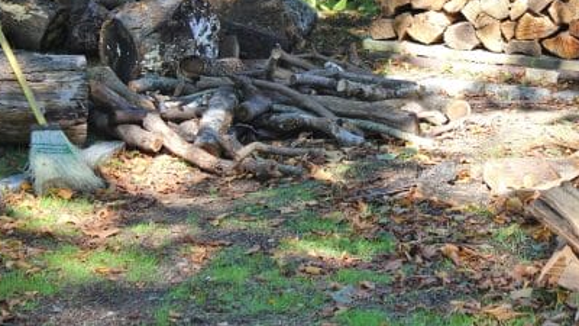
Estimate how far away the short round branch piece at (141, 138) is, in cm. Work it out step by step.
Opposite edges: (115, 126), (161, 150)
Actual span ≈ 29.8 cm
Span in pixels = √((161 − 115)² + (150 − 126)²) = 52 px
Focal length ≈ 1090 px
Depth = focal length × actual span ÷ span in pixels = 1090 × 29.8 ÷ 52 = 624.7 cm
